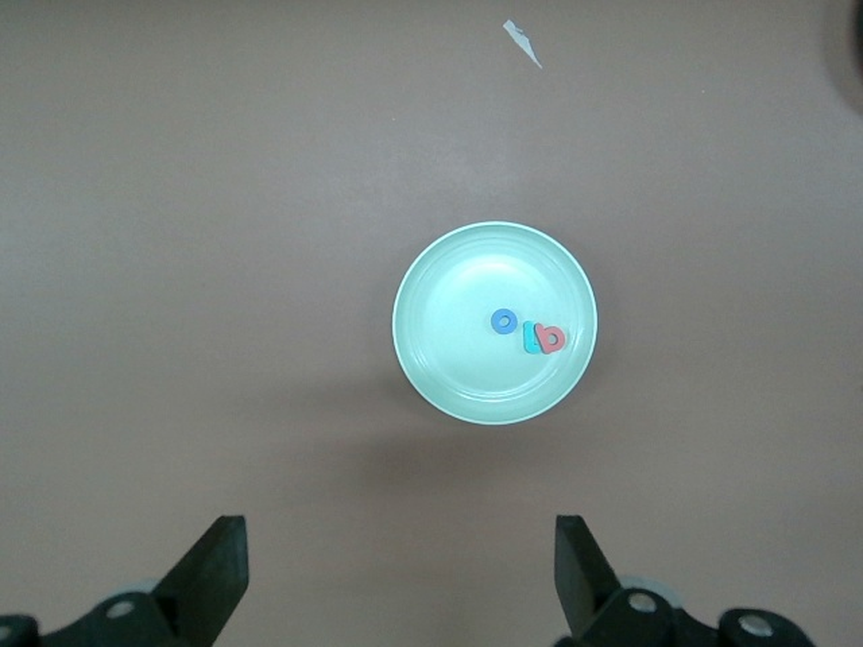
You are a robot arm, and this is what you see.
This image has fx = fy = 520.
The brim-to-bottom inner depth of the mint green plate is 2.1 centimeters.
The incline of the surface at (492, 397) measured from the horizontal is 27°.
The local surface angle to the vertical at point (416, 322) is 62°.
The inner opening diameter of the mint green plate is 18.6 centimeters.
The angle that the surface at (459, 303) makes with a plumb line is 89°.
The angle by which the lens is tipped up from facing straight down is 6°.
